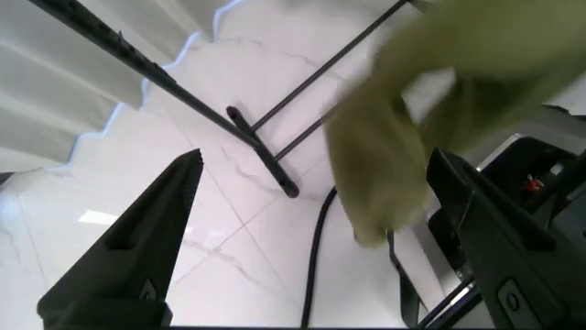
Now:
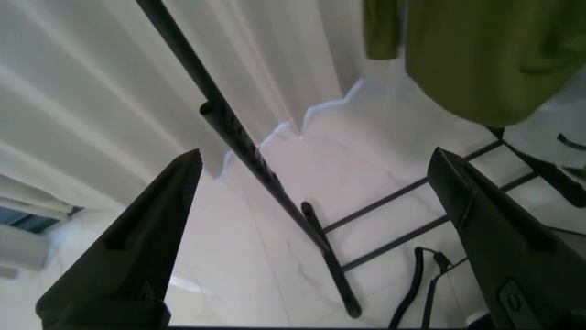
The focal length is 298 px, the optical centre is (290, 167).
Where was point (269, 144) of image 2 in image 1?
[184, 59]
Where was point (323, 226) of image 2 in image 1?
[251, 125]
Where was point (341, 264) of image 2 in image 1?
[274, 154]
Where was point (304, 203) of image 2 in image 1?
[229, 108]
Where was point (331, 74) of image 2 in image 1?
out of view
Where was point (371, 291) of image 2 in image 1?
[304, 169]
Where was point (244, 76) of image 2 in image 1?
out of view
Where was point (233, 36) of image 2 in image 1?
out of view
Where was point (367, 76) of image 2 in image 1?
out of view
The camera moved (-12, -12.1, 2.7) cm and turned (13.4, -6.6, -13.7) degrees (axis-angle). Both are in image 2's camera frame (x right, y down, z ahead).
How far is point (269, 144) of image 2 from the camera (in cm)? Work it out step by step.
Same point in image 1: (184, 59)
Lens distortion: small
Without the rotation = (184, 59) rotated by (-13.4, 6.6, 13.7) degrees = (244, 118)
Shift in y = 118 - 144 = -26 px
Pixels from centre = 118 - 167 = -49 px
Depth = (focal length * move down - pixels from centre * move ahead) / shift = (298 * (-12.1) - (-49) * 2.7) / (-26) = (-3605.8 - (-132.3)) / (-26) = -3473.5 / (-26) = 133.6 cm
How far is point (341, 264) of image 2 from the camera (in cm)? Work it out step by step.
Same point in image 1: (274, 154)
Lens distortion: small
Without the rotation = (274, 154) rotated by (-13.4, 6.6, 13.7) degrees = (303, 224)
Shift in y = 224 - 264 = -40 px
Pixels from centre = 224 - 167 = 57 px
Depth = (focal length * move down - pixels from centre * move ahead) / shift = (298 * (-12.1) - 57 * 2.7) / (-40) = (-3605.8 - 153.9) / (-40) = -3759.7 / (-40) = 94.0 cm
